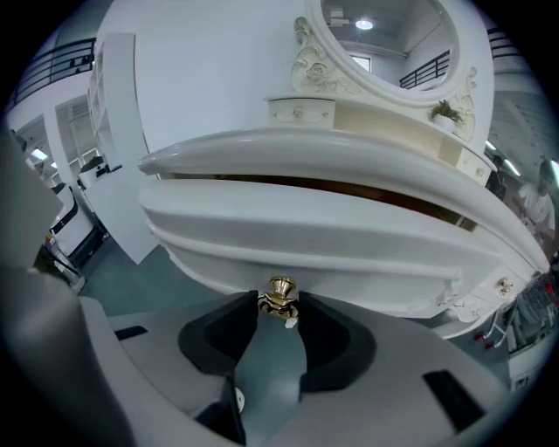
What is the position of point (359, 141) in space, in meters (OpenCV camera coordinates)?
(0.047, -0.049, 0.063)

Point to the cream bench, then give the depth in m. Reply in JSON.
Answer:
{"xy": [350, 150], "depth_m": 0.064}

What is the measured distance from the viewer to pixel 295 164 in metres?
0.095

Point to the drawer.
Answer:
[331, 234]

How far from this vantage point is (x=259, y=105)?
389mm

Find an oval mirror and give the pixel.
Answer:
[383,39]

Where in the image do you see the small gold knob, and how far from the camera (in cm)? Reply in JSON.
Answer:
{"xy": [281, 296], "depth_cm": 9.3}

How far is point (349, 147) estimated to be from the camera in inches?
2.50

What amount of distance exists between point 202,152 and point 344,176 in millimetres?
118

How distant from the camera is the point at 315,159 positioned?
72mm

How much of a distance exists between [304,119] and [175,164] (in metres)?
0.307

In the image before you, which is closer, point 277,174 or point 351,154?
point 351,154

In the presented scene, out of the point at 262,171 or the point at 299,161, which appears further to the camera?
the point at 262,171

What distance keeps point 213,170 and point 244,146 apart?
0.145ft

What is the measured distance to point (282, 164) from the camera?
0.319ft

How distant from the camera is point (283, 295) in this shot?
9.4 cm

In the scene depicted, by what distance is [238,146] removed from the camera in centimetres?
7.7

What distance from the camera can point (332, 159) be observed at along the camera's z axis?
0.227 ft

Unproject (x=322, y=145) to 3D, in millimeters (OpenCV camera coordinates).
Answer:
(24, -46, 66)

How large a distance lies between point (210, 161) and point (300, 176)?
0.082m
